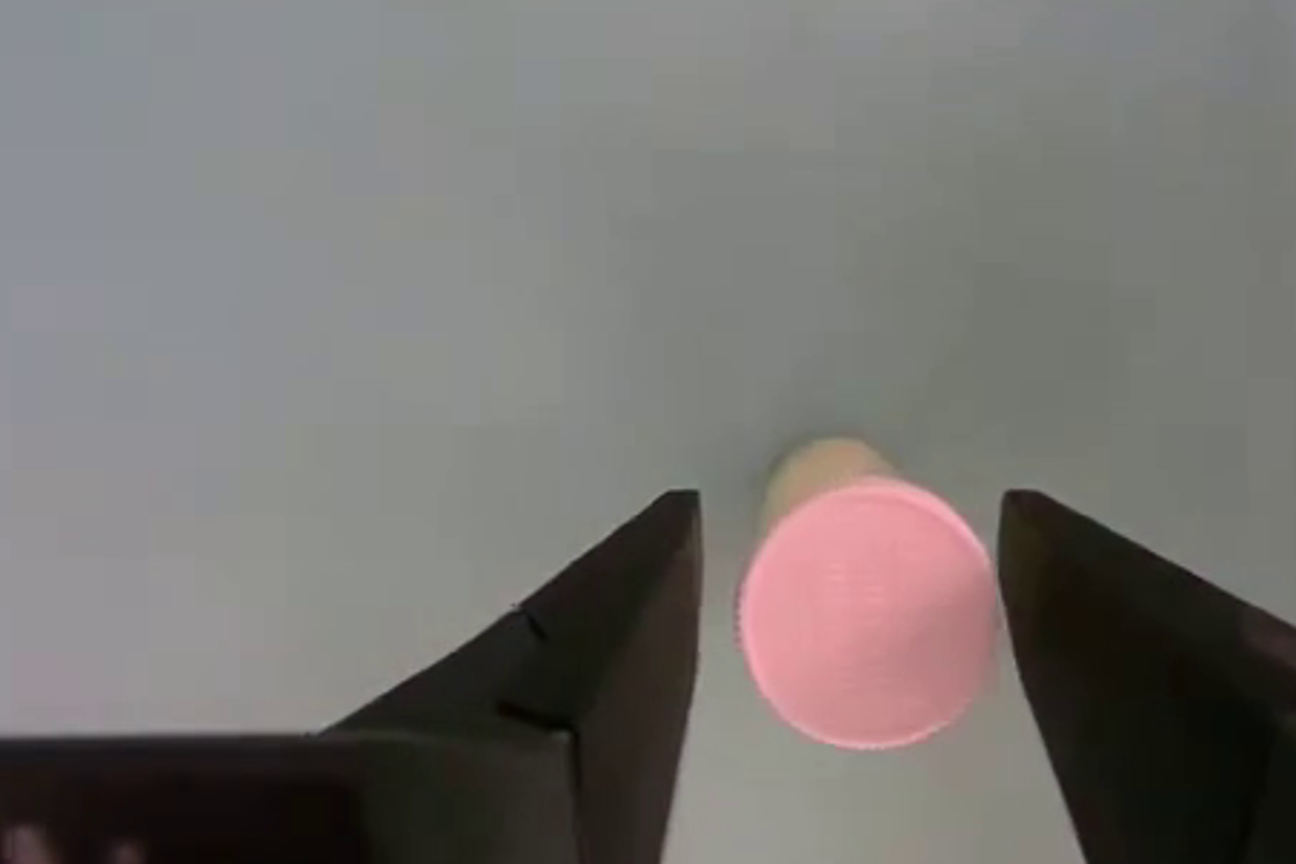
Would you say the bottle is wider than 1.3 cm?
Yes.
